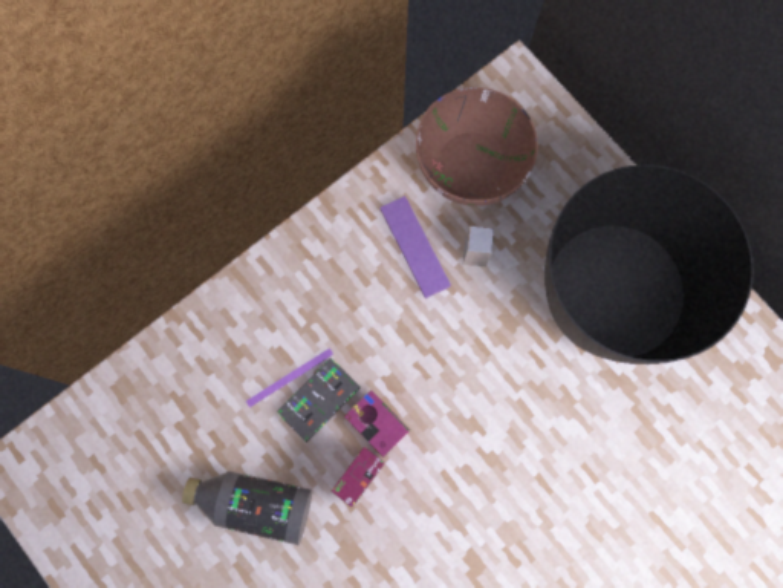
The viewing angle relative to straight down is 12°.
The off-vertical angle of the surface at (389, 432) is 89°.
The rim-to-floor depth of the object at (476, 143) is 0.065 m.
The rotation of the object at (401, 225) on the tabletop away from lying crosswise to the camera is 64°.
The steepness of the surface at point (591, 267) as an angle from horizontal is 0°.
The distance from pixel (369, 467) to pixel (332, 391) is 0.130 m.
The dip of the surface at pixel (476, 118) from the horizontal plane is 54°.
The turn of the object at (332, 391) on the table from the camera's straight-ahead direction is 44°.
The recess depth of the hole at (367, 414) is 0.019 m.
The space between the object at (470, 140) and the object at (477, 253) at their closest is 0.029 m.
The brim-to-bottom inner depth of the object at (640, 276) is 0.145 m.
